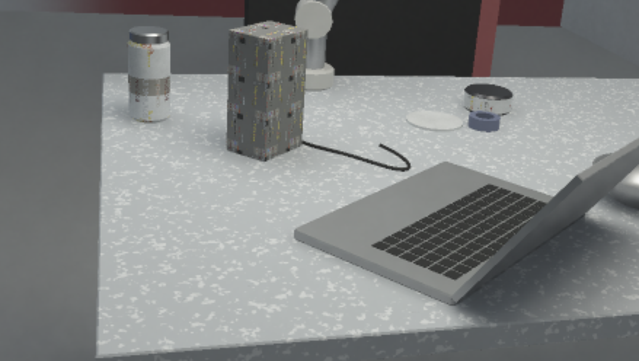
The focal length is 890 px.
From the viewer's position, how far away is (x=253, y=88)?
121.6 cm

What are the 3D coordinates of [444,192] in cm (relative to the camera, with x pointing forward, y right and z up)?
(115.0, 16.2, -1.6)

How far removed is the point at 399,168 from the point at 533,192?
0.190 meters

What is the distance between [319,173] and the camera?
121.7 centimetres

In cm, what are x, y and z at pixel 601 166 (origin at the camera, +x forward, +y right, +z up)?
(80.3, 25.9, 1.3)

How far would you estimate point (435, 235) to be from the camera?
1.031 m

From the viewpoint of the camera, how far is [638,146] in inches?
34.15

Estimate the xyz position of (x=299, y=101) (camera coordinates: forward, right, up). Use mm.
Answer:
(1275, -28, 112)

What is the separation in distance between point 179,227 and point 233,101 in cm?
26.3

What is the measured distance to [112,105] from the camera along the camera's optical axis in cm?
142.8

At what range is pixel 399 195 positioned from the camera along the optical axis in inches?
44.57

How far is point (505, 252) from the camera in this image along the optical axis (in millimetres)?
843

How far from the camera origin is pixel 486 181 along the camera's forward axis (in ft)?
3.923

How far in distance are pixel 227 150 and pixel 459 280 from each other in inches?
18.27

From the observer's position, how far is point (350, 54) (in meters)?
2.582
